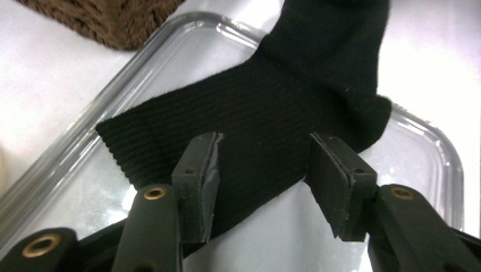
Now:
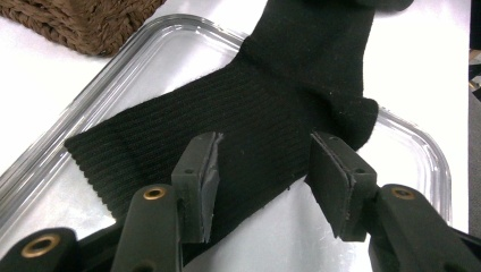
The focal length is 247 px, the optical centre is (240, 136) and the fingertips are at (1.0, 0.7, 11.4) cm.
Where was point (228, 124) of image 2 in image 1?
[247, 116]
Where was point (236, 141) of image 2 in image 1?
[251, 133]
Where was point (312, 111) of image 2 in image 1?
[328, 107]
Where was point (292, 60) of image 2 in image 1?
[309, 57]
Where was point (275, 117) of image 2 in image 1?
[291, 110]
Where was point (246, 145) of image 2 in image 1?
[257, 140]
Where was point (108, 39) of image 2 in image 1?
[134, 33]
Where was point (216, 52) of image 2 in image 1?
[234, 49]
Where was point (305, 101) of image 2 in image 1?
[321, 97]
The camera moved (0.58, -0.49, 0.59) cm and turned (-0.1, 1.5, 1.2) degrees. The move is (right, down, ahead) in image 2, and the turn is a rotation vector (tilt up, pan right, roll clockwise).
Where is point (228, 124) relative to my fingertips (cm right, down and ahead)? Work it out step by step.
Same point in image 1: (247, 116)
Lens distortion: small
Corrected for the turn = (247, 116) rotated by (0.1, -1.5, -1.2) degrees = (240, 115)
Parallax in x = 240 - 228 = 12 px
Pixels from centre = 240 - 240 = 0 px
Depth = (focal length × move right - pixels from centre × move ahead) / parallax = (247 × 0.58 - 0 × 0.59) / 12 = (143.26 - 0) / 12 = 143.26 / 12 = 11.9 cm
Right of the camera = (x - centre x) × depth / focal length = (228 - 240) × 11.9 / 247 = -0.6 cm
Down from the camera = (y - centre y) × depth / focal length = (124 - 136) × 11.9 / 247 = -0.6 cm
From the fingertips = (right, down, depth) - fingertips = (-0.6, -0.6, 11.9) - (1.0, 0.7, 11.4) = (-1.6, -1.3, 0.5) cm
Would closing now pinch that exact spot? maybe
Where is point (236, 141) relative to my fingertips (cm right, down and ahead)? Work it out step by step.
Same point in image 1: (251, 133)
Lens distortion: small
Corrected for the turn = (251, 133) rotated by (0.1, -1.5, -1.2) degrees = (244, 132)
Parallax in y = 132 - 141 = -9 px, too small to triangulate
Estimated depth ≈ 11.4 cm
Right of the camera = (x - centre x) × depth / focal length = (236 - 240) × 11.4 / 247 = -0.2 cm
Down from the camera = (y - centre y) × depth / focal length = (141 - 136) × 11.4 / 247 = 0.2 cm
From the fingertips = (right, down, depth) - fingertips = (-0.2, 0.2, 11.4) - (1.0, 0.7, 11.4) = (-1.2, -0.5, 0.0) cm
Would closing now pinch that exact spot? yes
